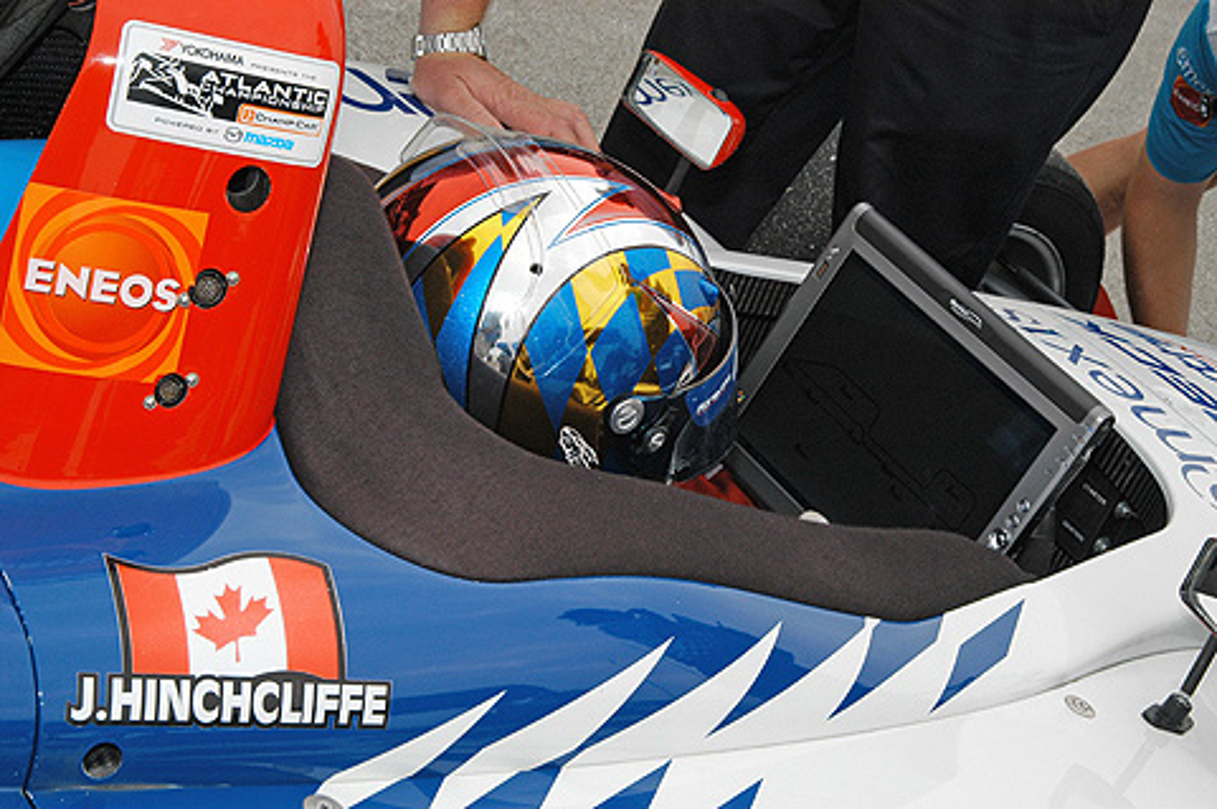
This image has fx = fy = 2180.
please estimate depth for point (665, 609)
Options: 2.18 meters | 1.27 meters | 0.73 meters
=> 1.27 meters
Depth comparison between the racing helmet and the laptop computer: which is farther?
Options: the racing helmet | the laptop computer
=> the laptop computer
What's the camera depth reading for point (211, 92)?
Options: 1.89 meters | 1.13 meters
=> 1.13 meters
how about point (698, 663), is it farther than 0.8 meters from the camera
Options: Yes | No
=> Yes
